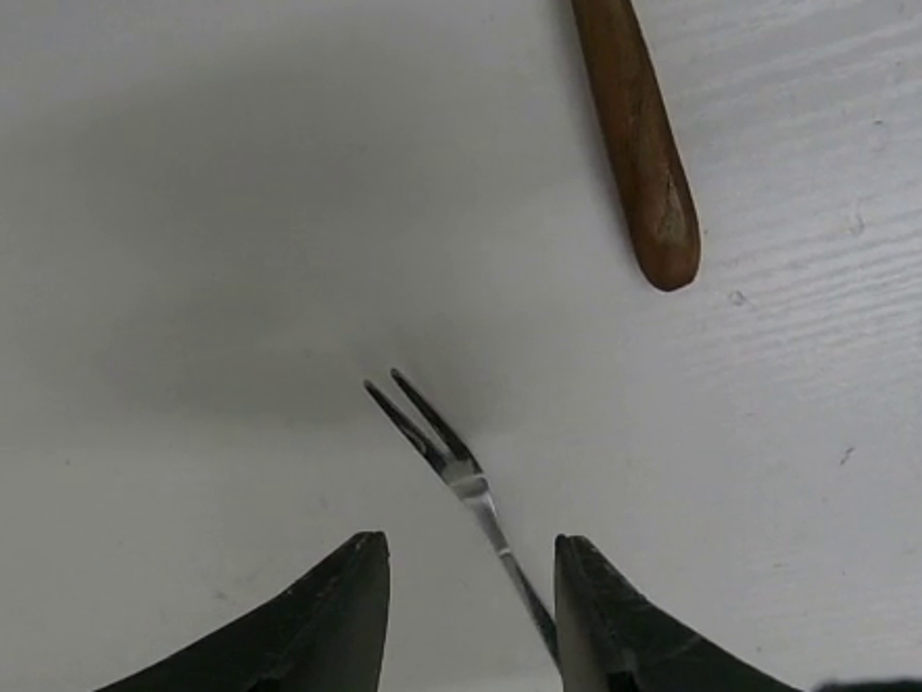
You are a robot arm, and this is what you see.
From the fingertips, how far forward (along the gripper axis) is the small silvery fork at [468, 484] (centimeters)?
2.9 cm.
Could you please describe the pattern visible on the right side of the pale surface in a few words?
Faint streaks like wood grain
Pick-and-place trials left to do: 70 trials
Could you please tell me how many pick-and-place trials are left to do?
There are 70 trials left to do.
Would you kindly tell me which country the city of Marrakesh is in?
Marrakesh is in Morocco.
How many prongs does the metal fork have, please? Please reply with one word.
Two
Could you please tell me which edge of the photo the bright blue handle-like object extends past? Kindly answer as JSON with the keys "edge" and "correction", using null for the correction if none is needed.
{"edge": "top", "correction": "The handle-like object is brown, not bright blue."}
